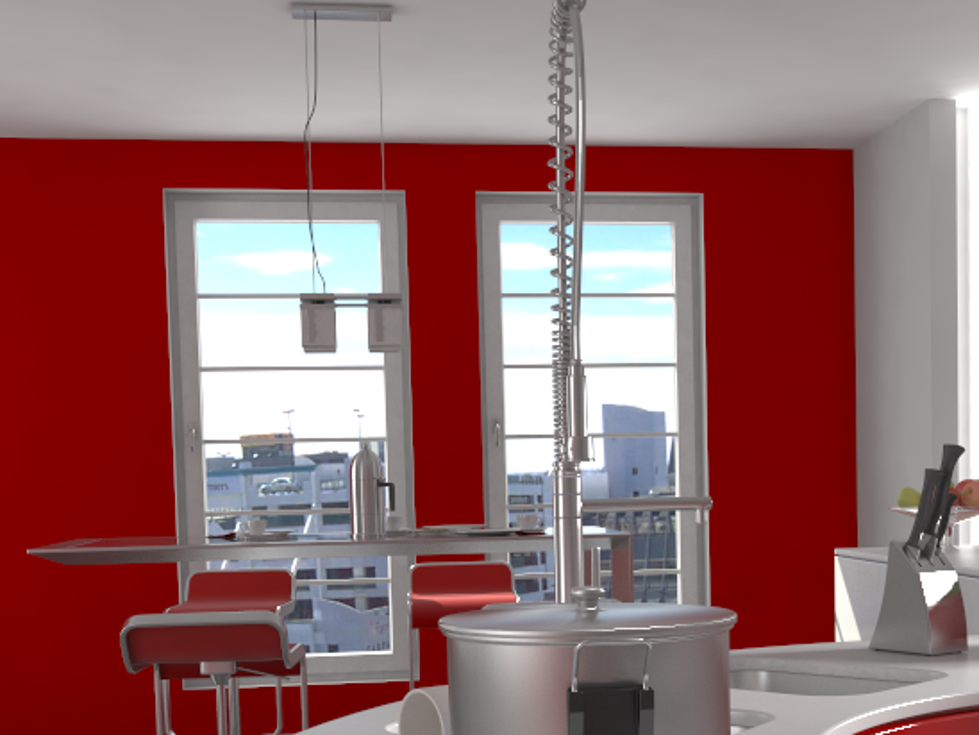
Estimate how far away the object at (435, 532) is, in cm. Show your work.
Endpoints: (399, 532), (469, 529)
Actual size ≈ 21.9 cm
Size in the image = √((469 − 399)² + (532 − 529)²) = 70 px
Focal length ≈ 1580 px
Distance = focal length × actual size / size in the image = 1580 × 21.9 / 70 = 494.3 cm
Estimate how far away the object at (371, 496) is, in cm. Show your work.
Endpoints: (367, 442), (367, 540)
Actual size ≈ 30.1 cm
Size in the image = 540 − 442 = 98 px
Distance = focal length × actual size / size in the image = 1580 × 30.1 / 98 = 485.3 cm
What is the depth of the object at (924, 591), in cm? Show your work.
Endpoints: (897, 540), (897, 652)
Actual size ≈ 17.8 cm
Size in the image = 652 − 540 = 112 px
Distance = focal length × actual size / size in the image = 1580 × 17.8 / 112 = 251.1 cm
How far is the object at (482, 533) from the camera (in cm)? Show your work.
Endpoints: (446, 532), (528, 532)
Actual size ≈ 24.4 cm
Size in the image = 528 − 446 = 82 px
Distance = focal length × actual size / size in the image = 1580 × 24.4 / 82 = 470.1 cm
